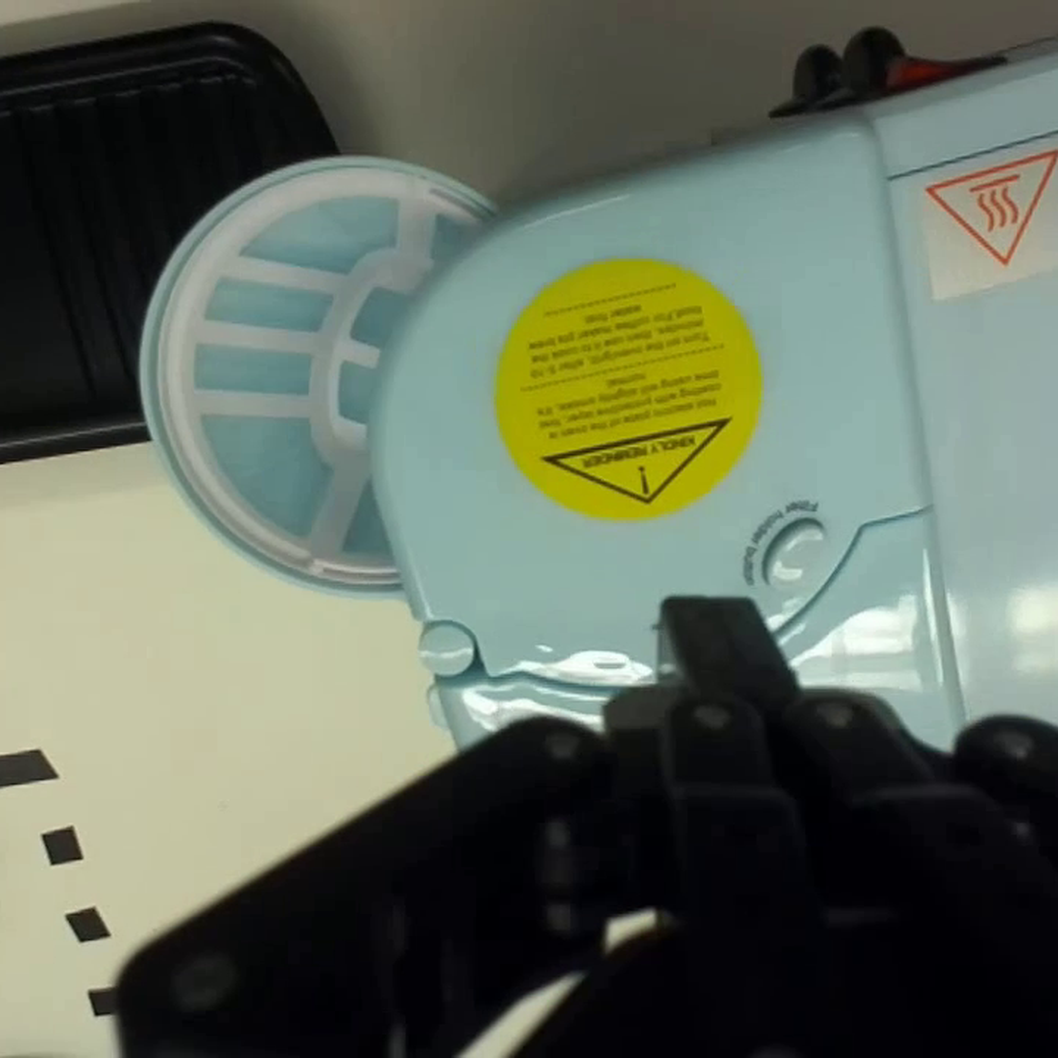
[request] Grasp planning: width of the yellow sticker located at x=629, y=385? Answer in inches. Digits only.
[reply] 2.6
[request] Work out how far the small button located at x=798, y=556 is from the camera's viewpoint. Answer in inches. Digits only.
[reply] 10.9
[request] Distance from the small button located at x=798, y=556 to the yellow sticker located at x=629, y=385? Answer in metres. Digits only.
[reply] 0.062
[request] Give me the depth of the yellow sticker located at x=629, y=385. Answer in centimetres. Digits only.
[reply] 26.4
